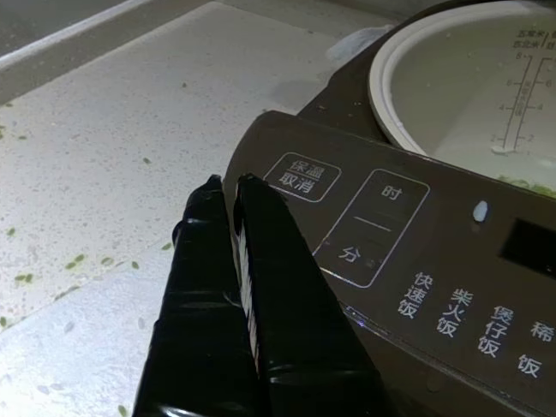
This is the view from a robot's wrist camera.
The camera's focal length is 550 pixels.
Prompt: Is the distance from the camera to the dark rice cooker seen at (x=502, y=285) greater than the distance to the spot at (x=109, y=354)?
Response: No.

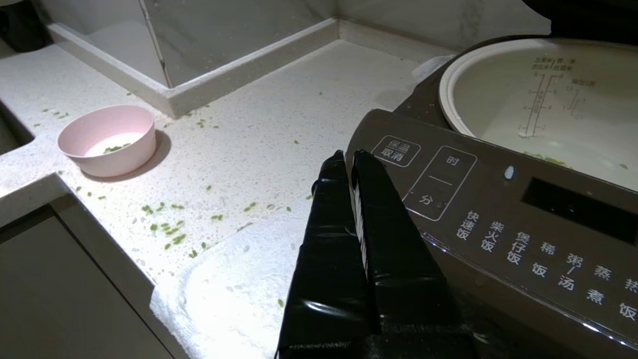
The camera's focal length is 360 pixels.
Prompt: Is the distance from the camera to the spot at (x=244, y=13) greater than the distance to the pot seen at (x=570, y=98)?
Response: Yes.

